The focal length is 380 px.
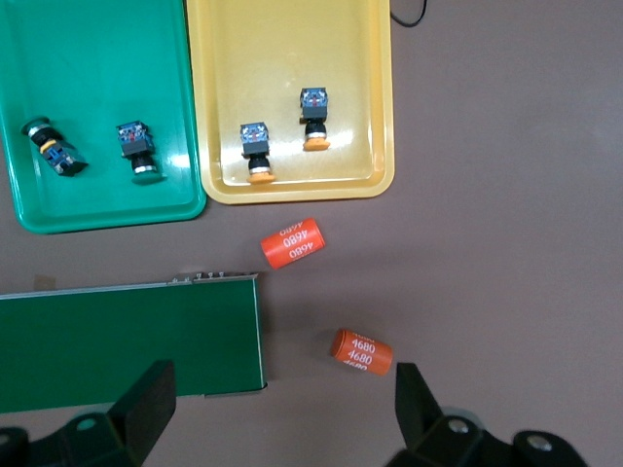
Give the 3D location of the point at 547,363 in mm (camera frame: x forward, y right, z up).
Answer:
(595, 373, -205)

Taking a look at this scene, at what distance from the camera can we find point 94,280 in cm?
53.9

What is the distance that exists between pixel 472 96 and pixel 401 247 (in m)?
0.243

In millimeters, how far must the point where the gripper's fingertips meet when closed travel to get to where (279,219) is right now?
395

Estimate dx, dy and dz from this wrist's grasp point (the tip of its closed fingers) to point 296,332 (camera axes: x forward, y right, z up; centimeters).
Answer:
(40.2, -1.6, -8.6)

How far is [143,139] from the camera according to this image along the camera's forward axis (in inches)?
19.43

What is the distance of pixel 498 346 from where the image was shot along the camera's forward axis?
58.8 centimetres

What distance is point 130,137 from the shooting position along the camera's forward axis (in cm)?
49.3

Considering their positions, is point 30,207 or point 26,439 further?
point 30,207

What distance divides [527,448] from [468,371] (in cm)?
55.4

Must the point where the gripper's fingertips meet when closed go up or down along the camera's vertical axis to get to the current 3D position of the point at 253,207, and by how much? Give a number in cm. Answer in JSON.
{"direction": "up", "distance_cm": 9.9}

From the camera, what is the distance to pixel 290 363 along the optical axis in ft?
1.871

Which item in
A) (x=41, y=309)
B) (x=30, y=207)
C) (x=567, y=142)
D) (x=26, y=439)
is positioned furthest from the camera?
(x=567, y=142)

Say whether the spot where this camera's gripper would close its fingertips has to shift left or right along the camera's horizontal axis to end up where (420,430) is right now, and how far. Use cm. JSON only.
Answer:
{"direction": "right", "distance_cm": 4.4}

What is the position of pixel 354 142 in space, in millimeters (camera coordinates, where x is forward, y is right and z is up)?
(542, 59, 133)

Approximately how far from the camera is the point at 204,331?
0.485 meters

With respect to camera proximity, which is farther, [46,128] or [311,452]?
[311,452]

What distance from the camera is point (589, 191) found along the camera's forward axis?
0.571 meters

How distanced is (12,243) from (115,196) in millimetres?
161

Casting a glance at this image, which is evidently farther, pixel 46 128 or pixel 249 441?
pixel 249 441

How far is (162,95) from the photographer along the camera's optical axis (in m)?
0.518

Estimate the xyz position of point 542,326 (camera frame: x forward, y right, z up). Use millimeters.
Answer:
(589, 360, -144)

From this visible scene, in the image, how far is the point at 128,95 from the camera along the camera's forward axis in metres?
0.516

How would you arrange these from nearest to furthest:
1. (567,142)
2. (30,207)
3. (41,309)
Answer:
(41,309), (30,207), (567,142)

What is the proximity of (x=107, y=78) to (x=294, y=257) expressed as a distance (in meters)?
0.355

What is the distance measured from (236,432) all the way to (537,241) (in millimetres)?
549

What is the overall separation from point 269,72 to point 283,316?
35.2 centimetres
